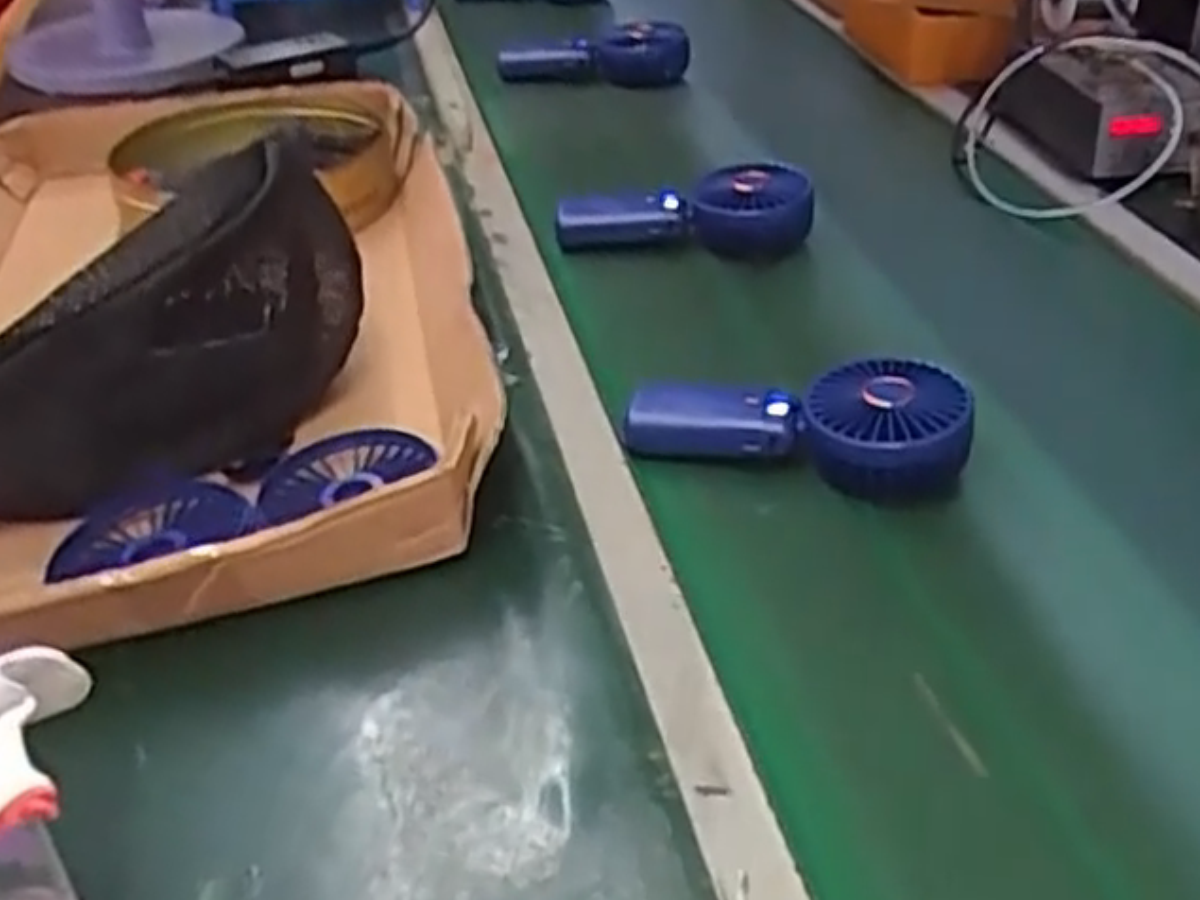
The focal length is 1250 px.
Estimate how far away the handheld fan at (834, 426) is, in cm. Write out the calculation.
Opposite edges: (622, 431), (974, 431)
Real span ≈ 19.2 cm
Apparent span = 974 − 622 = 352 px
Depth = focal length × real span / apparent span = 1250 × 19.2 / 352 = 68.2 cm
